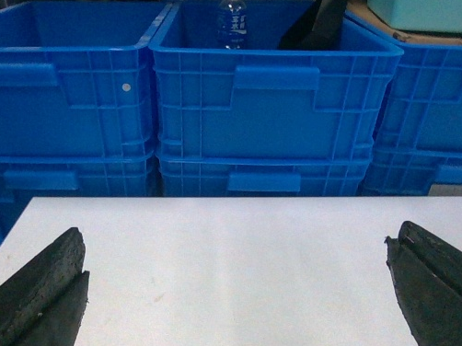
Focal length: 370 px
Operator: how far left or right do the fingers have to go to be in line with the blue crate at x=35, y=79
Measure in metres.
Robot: 0.215 m left
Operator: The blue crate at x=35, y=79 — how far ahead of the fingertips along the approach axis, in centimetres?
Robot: 36.1 cm
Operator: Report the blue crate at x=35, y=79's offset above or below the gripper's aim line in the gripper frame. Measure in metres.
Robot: 0.078 m down
